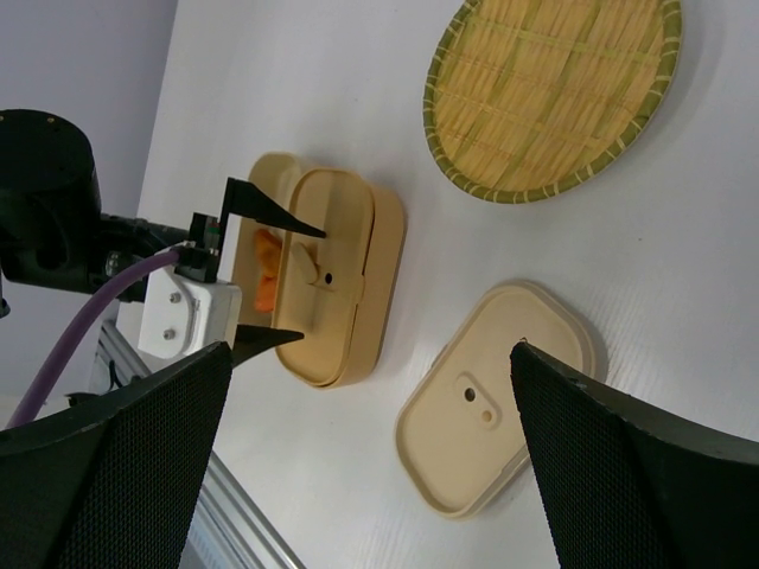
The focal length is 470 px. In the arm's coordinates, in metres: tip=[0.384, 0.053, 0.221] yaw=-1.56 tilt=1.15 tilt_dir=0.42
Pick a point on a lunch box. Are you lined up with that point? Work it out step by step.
Lunch box: pixel (357, 286)
Spot straight below the gripper: (571, 347)
Offset right in the image ≈ -0.158 m
Offset up in the image ≈ 0.048 m
Image right, in the arm's axes = (cos(yaw), sin(yaw)) = (cos(-1.56), sin(-1.56)) = (0.011, -1.000)
Image up, in the arm's axes = (-sin(yaw), cos(yaw)) = (1.000, 0.011)
Move = offset right × image right + offset up × image up = -0.158 × (0.011, -1.000) + 0.048 × (1.000, 0.011) = (0.046, 0.159) m
New position = tip + move = (0.384, 0.053) + (0.046, 0.159) = (0.430, 0.212) m
Distance to move = √(0.046² + 0.159²) = 0.166 m
Lined up (within 0.02 m)? 0.166 ≥ 0.02, so no
